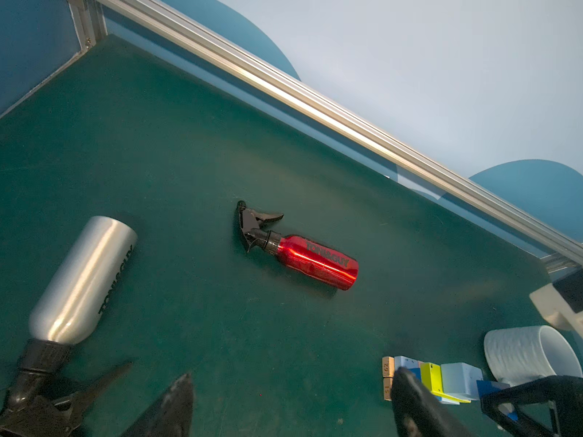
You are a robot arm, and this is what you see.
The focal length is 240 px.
<question>Depth check: is pixel <397, 363> in front of the silver spray bottle located at <83, 279> from the camera's point of view?
a. Yes
b. No</question>
<answer>b.</answer>
<question>How far from the camera would you say pixel <186, 329> is?
a. 54 mm
b. 120 mm
c. 263 mm</question>
<answer>c.</answer>
<question>what is distance of pixel <477, 149> to the camera
a. 488 mm
b. 879 mm</question>
<answer>a.</answer>
<question>Camera-wise, pixel <160, 105> or pixel <132, 161>, which is closer?
a. pixel <132, 161>
b. pixel <160, 105></question>
<answer>a.</answer>
<question>At what distance from the camera does pixel <568, 100> appear?
a. 194 mm
b. 831 mm
c. 1719 mm
d. 402 mm</question>
<answer>d.</answer>
<question>Work out how far pixel <568, 100> is from the silver spray bottle located at <83, 279>.
a. 406 mm
b. 682 mm</question>
<answer>b.</answer>
<question>what's the real distance pixel <477, 149> to pixel <160, 105>
a. 856 mm
b. 575 mm</question>
<answer>b.</answer>
<question>Work out how far pixel <49, 269> is from the camera's viewpoint.
a. 369 mm
b. 243 mm
c. 160 mm
d. 559 mm</question>
<answer>b.</answer>
